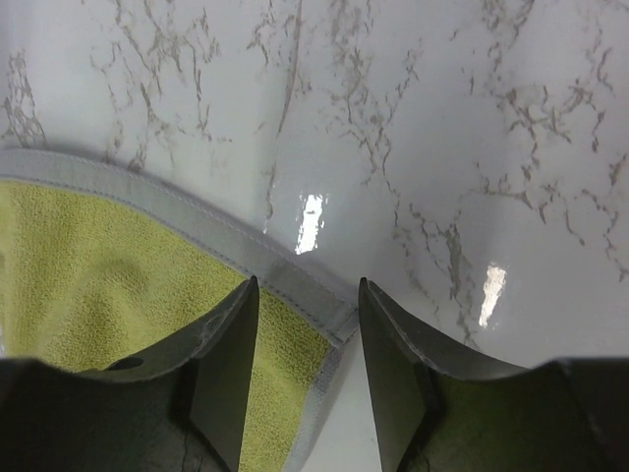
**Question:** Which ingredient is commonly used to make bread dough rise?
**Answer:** Yeast

**Question:** which of the spot at pixel 378,279 and the towel at 117,285 does the camera see from farther away
**Answer:** The towel at 117,285

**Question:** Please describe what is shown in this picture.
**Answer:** Two black gripper fingers are positioned at the corner of a yellow cloth with a grey border, which lies on a white surface with grey marble-like veining.

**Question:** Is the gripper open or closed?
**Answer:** Open

**Question:** Tell me if the spot at pixel 259,200 is nearer to the camera than 0.1 metres. Reply YES or NO.
**Answer:** NO

**Question:** How far is the towel at 117,285 away from the spot at pixel 259,200? In m, please.
**Answer:** 0.086 metres

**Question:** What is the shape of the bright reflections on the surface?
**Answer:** Short, elongated streaks

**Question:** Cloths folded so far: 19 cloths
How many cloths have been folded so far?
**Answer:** 19 cloths

